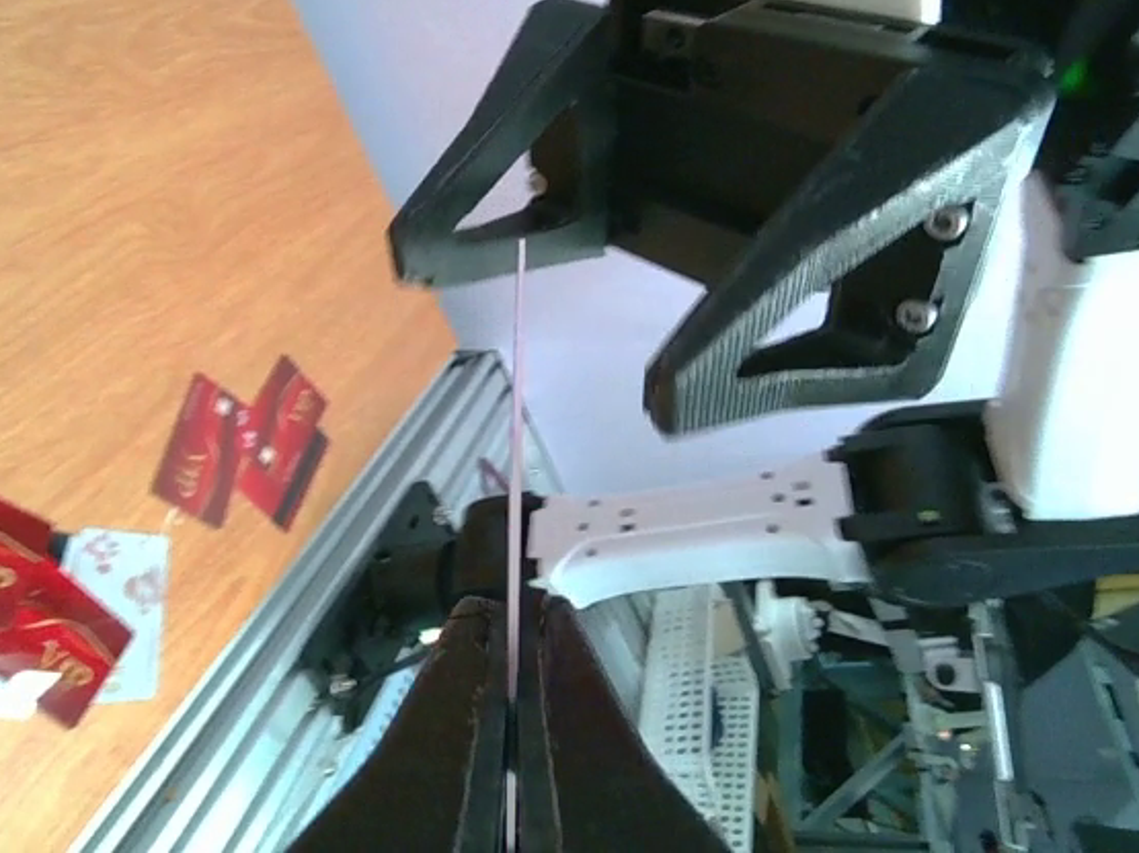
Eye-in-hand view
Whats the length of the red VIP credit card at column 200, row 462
8.3 centimeters

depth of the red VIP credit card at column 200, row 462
48.7 centimeters

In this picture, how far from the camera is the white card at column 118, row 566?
42.4 centimeters

